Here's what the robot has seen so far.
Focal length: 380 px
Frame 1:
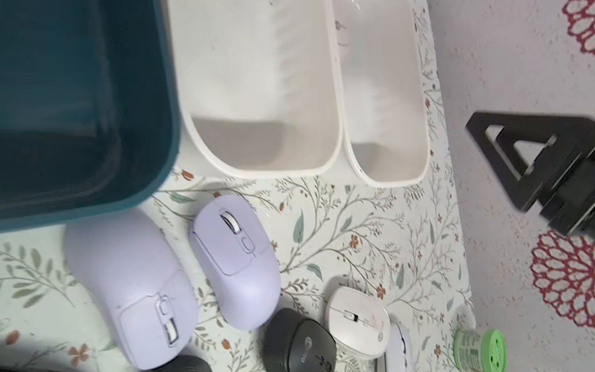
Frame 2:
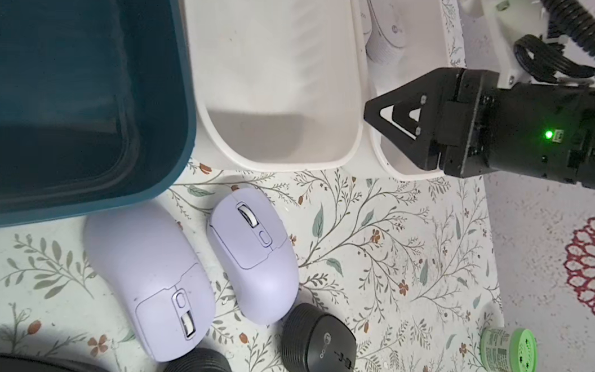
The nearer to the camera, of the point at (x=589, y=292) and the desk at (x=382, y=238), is the desk at (x=382, y=238).
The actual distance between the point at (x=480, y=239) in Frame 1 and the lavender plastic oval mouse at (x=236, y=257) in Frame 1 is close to 22.3 inches.
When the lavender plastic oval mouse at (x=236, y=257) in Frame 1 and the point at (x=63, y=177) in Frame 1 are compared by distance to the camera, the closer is the point at (x=63, y=177) in Frame 1.
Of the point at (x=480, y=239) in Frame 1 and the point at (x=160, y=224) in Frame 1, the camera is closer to the point at (x=160, y=224) in Frame 1.
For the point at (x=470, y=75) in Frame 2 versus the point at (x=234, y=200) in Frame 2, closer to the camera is the point at (x=470, y=75) in Frame 2.
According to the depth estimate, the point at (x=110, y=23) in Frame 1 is 10.4 inches from the camera.
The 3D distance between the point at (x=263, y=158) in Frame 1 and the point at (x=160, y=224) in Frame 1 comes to 4.2 inches.
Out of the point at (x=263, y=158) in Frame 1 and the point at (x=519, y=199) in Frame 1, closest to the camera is the point at (x=519, y=199) in Frame 1.
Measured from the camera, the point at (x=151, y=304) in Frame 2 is 9.0 inches away.
